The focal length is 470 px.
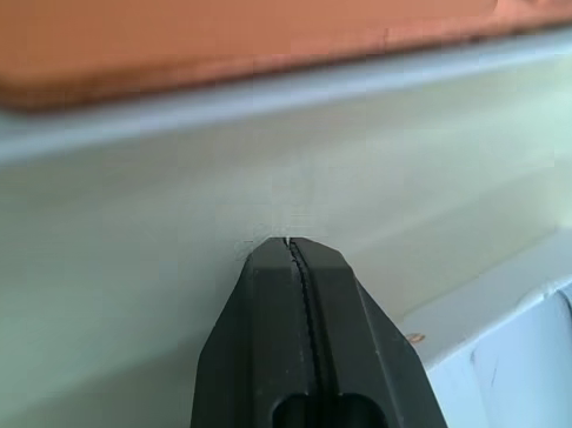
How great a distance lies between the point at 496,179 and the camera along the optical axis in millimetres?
134

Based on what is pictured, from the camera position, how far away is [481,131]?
12.9cm

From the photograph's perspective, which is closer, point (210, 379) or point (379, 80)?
point (210, 379)

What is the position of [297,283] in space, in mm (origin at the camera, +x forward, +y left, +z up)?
(75, -2, -11)

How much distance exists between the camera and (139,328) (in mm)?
87

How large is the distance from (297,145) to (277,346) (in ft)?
0.172

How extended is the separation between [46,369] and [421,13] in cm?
10.0

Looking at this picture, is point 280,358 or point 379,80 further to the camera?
point 379,80

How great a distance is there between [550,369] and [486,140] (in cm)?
7.0

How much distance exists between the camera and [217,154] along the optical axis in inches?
3.56

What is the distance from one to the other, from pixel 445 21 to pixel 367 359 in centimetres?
7.3

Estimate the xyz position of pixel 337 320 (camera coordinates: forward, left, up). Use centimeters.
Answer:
(6.8, -0.7, -1.5)

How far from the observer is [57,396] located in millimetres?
80

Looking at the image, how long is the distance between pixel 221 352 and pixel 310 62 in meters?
0.055

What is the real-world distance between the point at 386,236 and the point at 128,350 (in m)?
0.062

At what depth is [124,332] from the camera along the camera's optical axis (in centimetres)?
8.6

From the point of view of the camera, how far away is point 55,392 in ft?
0.264

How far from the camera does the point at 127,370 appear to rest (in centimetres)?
8.7

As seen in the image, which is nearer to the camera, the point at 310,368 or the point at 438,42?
the point at 310,368

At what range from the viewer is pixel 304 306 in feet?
0.237

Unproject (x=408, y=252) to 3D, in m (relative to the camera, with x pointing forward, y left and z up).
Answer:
(0.113, -0.029, -0.009)

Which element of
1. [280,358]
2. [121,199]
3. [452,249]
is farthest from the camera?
[452,249]

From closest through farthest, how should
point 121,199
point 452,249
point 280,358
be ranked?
point 280,358 < point 121,199 < point 452,249
